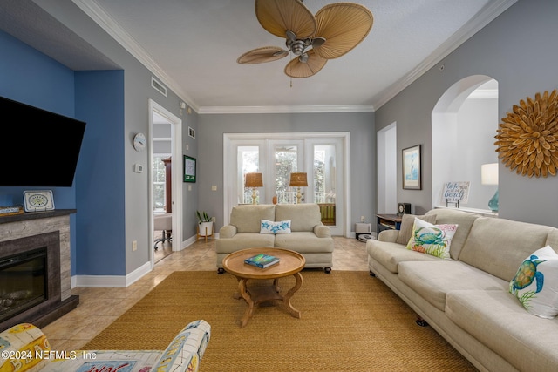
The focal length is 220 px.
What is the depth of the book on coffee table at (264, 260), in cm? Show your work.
Endpoints: (244, 262), (279, 259)
Real span ≈ 33.5 cm
Span in the image = √((279 − 244)² + (262 − 259)²) = 35 px
Depth = focal length × real span / span in the image = 220 × 33.5 / 35 = 210.6 cm
